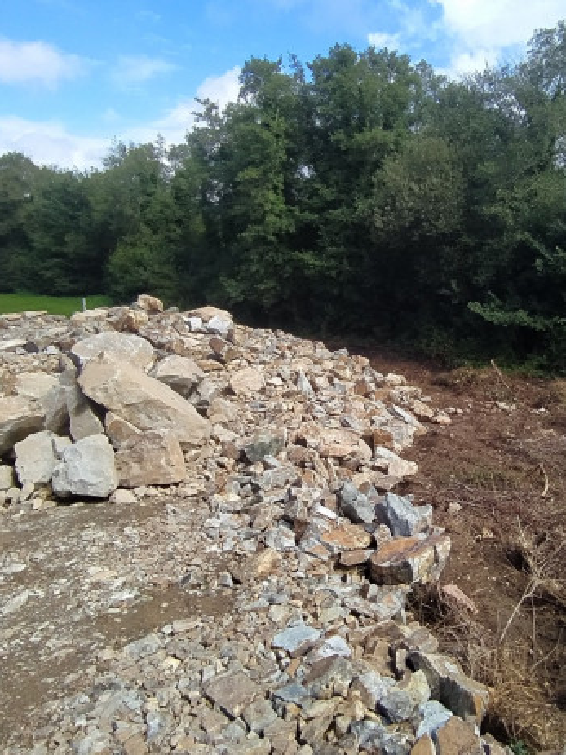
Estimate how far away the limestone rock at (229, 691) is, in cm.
300.0
